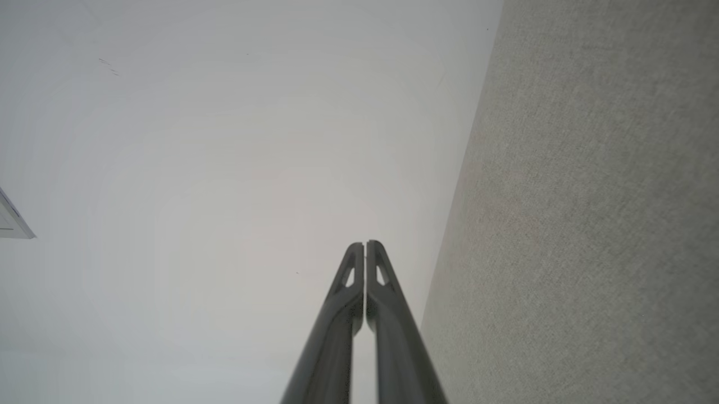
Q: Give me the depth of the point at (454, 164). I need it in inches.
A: Maybe 23.4 in.
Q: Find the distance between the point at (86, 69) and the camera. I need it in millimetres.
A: 472 mm, roughly.
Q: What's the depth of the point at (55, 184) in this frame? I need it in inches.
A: Looks like 21.3 in.
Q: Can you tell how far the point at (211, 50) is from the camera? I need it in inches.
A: That's 19.1 in.
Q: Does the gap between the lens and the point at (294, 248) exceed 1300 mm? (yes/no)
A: no
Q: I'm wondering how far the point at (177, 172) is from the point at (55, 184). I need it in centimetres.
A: 24.6 cm or so.
